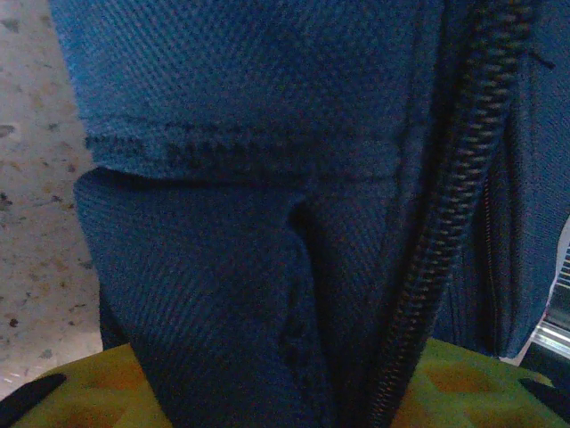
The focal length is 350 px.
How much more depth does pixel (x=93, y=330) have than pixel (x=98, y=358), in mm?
26
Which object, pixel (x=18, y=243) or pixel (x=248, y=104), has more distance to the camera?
pixel (x=18, y=243)
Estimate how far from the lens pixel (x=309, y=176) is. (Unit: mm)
54
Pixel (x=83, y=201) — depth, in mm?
59
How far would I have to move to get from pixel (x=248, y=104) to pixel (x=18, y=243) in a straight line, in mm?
66
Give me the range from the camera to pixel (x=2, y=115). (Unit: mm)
71
